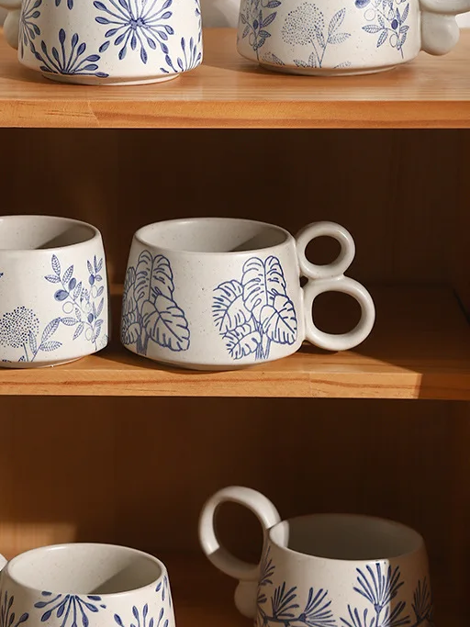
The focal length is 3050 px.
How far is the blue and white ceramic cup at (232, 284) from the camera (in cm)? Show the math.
Edge pixels: (122, 301), (373, 301)
Actual size ~ 13.7 cm
Size in pixels = 373 - 122 = 251 px
Distance = focal length * actual size / size in pixels = 3050 * 13.7 / 251 = 166.5 cm
